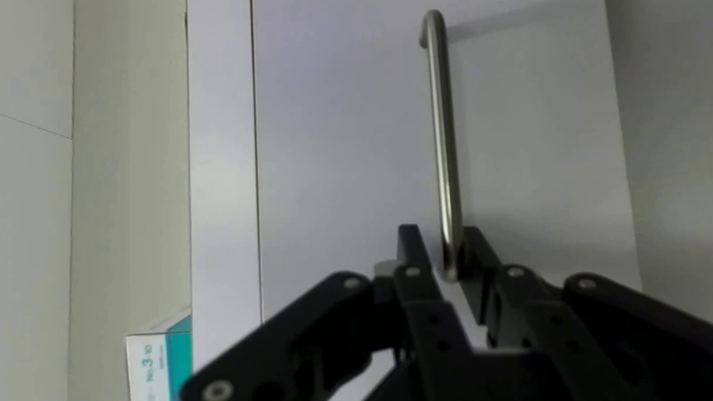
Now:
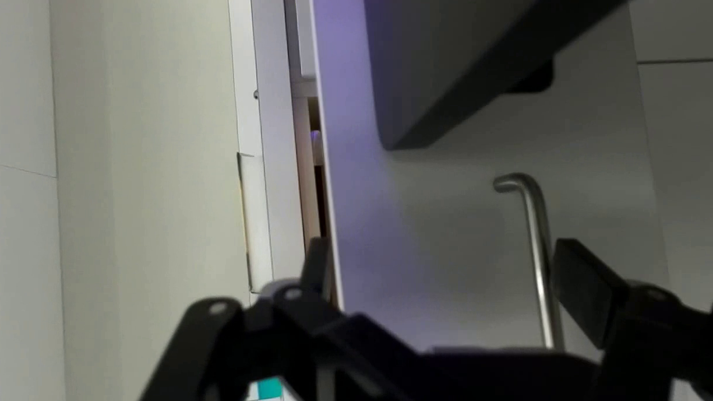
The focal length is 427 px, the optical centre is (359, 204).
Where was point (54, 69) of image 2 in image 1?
[76, 14]
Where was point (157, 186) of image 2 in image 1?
[177, 143]
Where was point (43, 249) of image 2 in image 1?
[46, 215]
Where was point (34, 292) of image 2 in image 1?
[29, 264]
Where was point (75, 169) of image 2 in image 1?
[91, 125]
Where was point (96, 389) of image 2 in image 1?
[100, 387]
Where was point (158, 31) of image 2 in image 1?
out of view
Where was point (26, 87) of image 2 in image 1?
[35, 26]
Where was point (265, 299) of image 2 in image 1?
on the gripper
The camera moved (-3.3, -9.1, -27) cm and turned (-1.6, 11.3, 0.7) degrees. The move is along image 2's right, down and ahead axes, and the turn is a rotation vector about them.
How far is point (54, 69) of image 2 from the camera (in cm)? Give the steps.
In image 1: (76, 14)
Lens distortion: small
Without the rotation = (76, 14) rotated by (1.6, -11.3, -0.7) degrees = (-74, -31)
Shift in x = -74 - 54 = -128 px
Pixels from centre = -74 - 359 = -433 px
Depth = (focal length · move right - pixels from centre · move ahead) / shift = (427 · (-3.3) - (-433) · (-27)) / (-128) = (-1409.1 - 11691) / (-128) = -13100.1 / (-128) = 102.3 cm
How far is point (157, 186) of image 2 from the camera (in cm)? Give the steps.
In image 1: (177, 143)
Lens distortion: small
Without the rotation = (177, 143) rotated by (1.6, -11.3, -0.7) degrees = (65, 126)
Shift in x = 65 - 157 = -92 px
Pixels from centre = 65 - 359 = -294 px
Depth = (focal length · move right - pixels from centre · move ahead) / shift = (427 · (-3.3) - (-294) · (-27)) / (-92) = (-1409.1 - 7938) / (-92) = -9347.1 / (-92) = 101.6 cm
